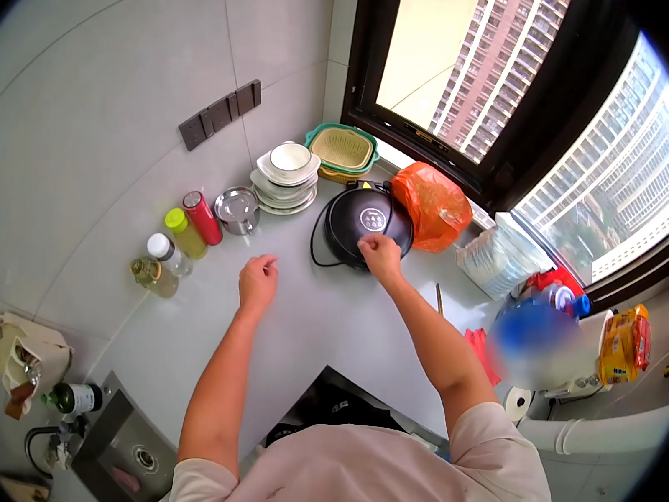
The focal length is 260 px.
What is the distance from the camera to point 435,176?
772 millimetres

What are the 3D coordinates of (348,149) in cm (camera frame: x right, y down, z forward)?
(5.8, -40.2, 95.9)

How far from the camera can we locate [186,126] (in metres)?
0.486

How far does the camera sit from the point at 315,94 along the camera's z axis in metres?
0.846

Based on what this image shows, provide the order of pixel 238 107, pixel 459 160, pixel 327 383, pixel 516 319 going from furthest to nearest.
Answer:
pixel 327 383 → pixel 459 160 → pixel 516 319 → pixel 238 107

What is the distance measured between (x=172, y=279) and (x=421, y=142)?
99.4 cm

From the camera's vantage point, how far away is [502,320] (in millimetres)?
775

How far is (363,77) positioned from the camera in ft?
2.633

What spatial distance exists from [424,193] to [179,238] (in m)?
0.779

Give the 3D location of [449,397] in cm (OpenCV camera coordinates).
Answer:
(19.7, 24.3, 34.9)

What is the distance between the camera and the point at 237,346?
1.273 ft

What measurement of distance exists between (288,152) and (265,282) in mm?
451

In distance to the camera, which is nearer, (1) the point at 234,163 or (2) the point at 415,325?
(2) the point at 415,325

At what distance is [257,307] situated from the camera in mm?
459

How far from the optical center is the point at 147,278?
0.551 meters

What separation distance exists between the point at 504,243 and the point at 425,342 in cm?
46.5

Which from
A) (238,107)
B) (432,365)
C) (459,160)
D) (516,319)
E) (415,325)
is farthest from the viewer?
(459,160)

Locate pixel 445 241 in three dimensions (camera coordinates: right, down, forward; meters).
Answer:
(0.374, -0.033, 0.810)

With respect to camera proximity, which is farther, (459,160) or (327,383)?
(327,383)

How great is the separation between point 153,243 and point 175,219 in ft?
0.289

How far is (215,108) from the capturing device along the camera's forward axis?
1.707ft

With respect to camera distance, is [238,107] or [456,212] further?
[456,212]

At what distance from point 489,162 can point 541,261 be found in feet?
1.259
